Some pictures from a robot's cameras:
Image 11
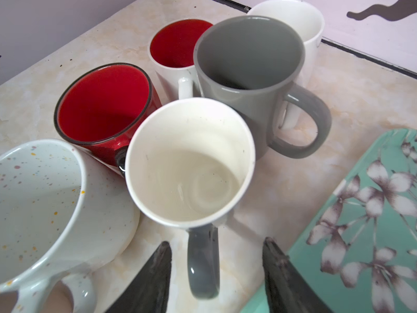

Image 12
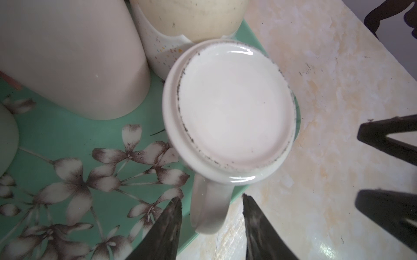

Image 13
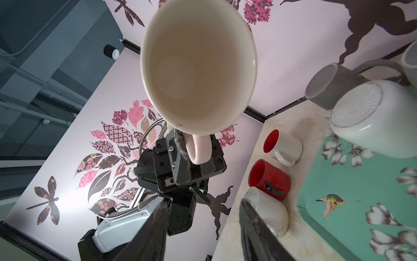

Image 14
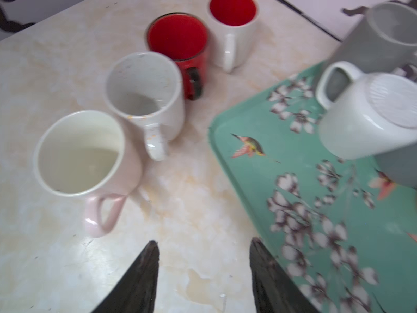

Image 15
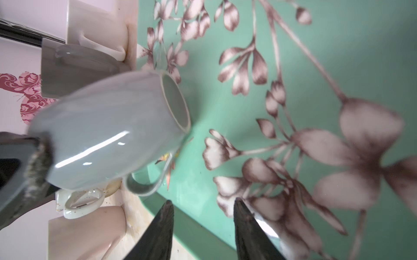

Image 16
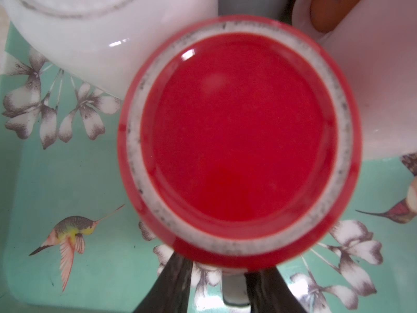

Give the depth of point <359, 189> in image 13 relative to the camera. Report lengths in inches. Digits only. 10.1
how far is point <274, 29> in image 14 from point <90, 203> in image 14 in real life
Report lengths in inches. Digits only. 17.4
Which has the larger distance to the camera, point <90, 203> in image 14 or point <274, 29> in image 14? point <274, 29> in image 14
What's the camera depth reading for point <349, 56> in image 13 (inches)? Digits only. 15.5
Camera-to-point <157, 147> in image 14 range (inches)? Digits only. 7.4
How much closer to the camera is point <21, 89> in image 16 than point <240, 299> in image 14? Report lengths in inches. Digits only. 2.3
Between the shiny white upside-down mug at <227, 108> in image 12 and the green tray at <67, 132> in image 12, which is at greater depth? green tray
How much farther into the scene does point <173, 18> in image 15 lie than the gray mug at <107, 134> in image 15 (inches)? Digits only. 3.1
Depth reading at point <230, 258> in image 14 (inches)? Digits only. 9.2
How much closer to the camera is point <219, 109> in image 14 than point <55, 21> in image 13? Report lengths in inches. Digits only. 53.6
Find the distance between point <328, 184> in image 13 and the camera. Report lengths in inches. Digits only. 12.4
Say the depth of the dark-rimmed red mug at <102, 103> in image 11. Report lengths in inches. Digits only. 7.7
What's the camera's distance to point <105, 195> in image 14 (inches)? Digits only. 6.8
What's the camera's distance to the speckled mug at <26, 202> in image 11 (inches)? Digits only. 5.9
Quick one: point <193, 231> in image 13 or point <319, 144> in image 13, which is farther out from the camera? point <193, 231> in image 13
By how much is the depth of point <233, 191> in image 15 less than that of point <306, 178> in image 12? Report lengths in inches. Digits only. 2.8
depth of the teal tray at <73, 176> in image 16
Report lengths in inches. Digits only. 6.0
